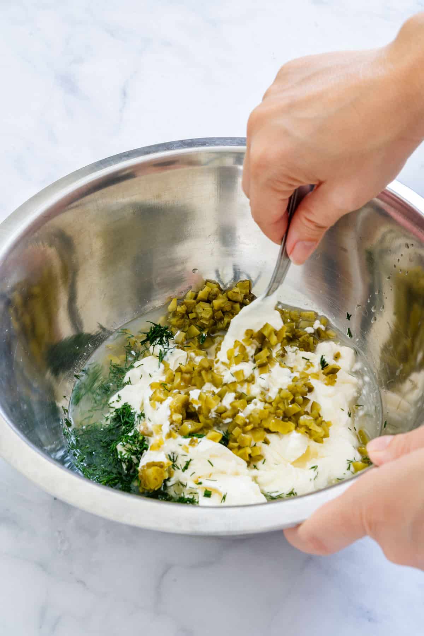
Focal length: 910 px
Relative to the camera, the metal spoon at [283, 251] sits at a depth of 22.4 inches.
